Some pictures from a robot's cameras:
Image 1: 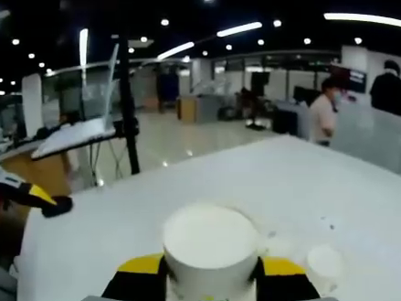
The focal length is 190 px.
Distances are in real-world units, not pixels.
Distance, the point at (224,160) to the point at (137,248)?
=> They're about 45.3 centimetres apart.
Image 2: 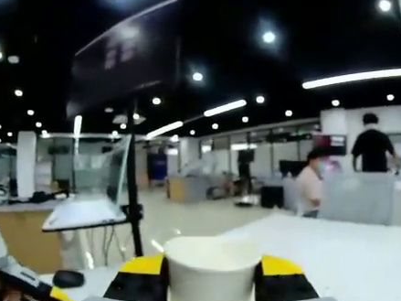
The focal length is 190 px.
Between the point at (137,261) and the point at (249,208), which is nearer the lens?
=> The point at (137,261).
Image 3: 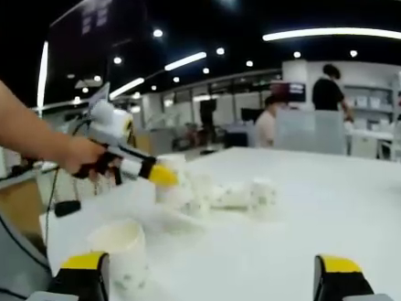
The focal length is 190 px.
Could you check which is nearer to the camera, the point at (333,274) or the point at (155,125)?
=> The point at (333,274).
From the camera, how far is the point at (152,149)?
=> Somewhere near 516.5 centimetres.
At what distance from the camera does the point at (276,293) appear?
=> Estimated at 18.5 centimetres.
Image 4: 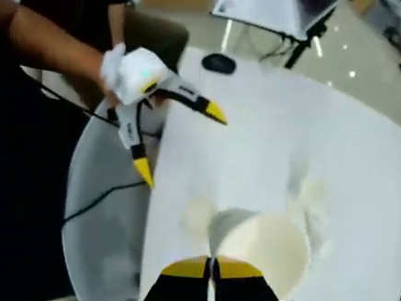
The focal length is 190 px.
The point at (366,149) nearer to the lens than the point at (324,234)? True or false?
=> false
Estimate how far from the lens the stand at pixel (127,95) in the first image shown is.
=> Estimated at 63.6 centimetres.
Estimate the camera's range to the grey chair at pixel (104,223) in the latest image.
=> Its depth is about 32.9 centimetres.
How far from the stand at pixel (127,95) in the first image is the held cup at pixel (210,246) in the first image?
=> It's about 65.8 centimetres.
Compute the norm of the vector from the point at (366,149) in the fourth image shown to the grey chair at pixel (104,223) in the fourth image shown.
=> 82.7 centimetres or so.
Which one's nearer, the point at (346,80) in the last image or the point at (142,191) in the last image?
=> The point at (142,191) in the last image.
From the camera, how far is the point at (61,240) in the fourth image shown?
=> That's 24.4 centimetres.
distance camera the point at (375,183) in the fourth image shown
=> Around 47.9 centimetres.
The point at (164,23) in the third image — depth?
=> Somewhere near 299.5 centimetres.
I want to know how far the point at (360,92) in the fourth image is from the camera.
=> Close to 177.4 centimetres.
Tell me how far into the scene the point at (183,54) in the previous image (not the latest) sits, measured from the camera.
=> 457.5 centimetres, roughly.
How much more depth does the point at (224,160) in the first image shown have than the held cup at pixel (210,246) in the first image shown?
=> Around 59.7 centimetres, I think.
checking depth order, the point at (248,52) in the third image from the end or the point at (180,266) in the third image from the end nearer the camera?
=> The point at (180,266) in the third image from the end is closer to the camera.
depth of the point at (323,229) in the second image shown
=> 70.2 centimetres.
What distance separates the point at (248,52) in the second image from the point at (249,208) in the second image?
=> Approximately 343.0 centimetres.
